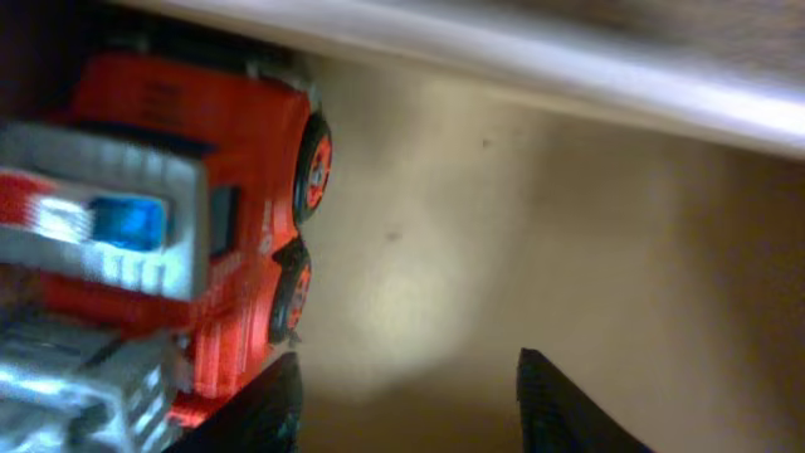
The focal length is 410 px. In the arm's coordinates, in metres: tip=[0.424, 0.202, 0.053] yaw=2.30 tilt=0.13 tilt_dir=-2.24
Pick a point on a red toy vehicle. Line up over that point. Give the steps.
Red toy vehicle: pixel (189, 140)
Going straight down, the gripper lands at: (403, 269)
Error right in the picture ≈ -0.046 m
Error up in the picture ≈ 0.052 m
Picture right, in the arm's axes = (cos(yaw), sin(yaw)) = (cos(2.30), sin(2.30)) = (-0.666, 0.746)
Picture up, in the arm's axes = (-sin(yaw), cos(yaw)) = (-0.746, -0.666)
Move = error right × picture right + error up × picture up = -0.046 × (-0.666, 0.746) + 0.052 × (-0.746, -0.666) = (-0.008, -0.069) m
Goal = tip + move = (0.424, 0.202) + (-0.008, -0.069) = (0.416, 0.133) m
Length of the move = √((-0.008)² + (-0.069)²) = 0.069 m
Already lined up (within 0.02 m)? 0.069 ≥ 0.02, so no
